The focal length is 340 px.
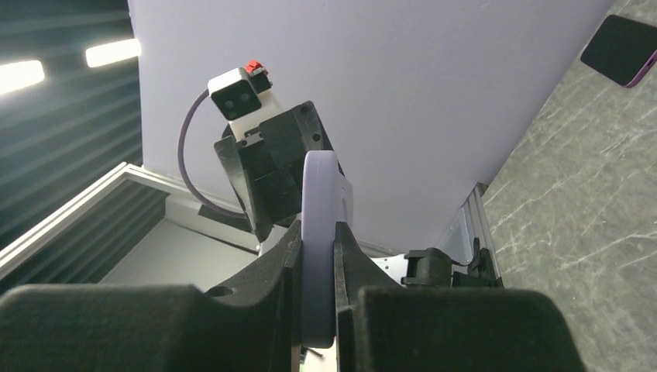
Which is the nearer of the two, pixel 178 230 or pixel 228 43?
pixel 228 43

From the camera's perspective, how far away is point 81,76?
220.5 cm

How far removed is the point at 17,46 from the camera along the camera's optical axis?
176.4 cm

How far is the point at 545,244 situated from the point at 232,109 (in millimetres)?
472

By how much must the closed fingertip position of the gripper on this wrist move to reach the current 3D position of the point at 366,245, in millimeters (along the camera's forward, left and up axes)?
(807, -95, -154)

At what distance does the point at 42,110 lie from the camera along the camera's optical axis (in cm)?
201.5

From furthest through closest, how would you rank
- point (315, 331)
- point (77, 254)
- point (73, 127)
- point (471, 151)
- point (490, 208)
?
point (77, 254)
point (73, 127)
point (471, 151)
point (490, 208)
point (315, 331)

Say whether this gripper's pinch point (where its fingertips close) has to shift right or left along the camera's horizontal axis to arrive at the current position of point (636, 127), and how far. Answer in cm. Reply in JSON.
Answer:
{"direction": "right", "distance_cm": 36.7}

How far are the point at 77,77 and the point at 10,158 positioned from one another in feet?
2.096

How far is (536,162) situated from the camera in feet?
1.920

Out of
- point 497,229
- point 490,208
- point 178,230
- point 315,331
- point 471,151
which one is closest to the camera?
point 315,331

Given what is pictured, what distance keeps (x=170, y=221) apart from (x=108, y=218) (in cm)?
84.0

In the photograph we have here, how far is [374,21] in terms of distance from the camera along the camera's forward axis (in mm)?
638

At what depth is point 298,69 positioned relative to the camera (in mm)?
722

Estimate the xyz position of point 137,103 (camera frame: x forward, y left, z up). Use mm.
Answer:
(2854, 1687, 692)

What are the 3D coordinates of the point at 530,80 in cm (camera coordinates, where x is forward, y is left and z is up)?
(63.7, -37.4, 19.9)

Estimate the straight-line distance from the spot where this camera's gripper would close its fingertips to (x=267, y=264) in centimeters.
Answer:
5.8

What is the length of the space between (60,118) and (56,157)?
10.70 inches

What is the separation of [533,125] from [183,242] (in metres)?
3.603

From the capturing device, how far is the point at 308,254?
11.4cm

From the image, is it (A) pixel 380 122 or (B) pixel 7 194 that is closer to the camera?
(A) pixel 380 122

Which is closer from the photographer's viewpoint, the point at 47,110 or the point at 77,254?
the point at 47,110

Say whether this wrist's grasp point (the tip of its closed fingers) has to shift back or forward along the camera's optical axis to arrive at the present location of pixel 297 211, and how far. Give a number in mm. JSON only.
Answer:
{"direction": "forward", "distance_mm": 199}

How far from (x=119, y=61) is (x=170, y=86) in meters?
2.185

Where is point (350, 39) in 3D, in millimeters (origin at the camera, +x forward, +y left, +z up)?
(666, -32, 287)

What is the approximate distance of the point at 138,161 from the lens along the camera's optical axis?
10.231 feet

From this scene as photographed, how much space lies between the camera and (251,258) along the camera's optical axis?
3627 millimetres
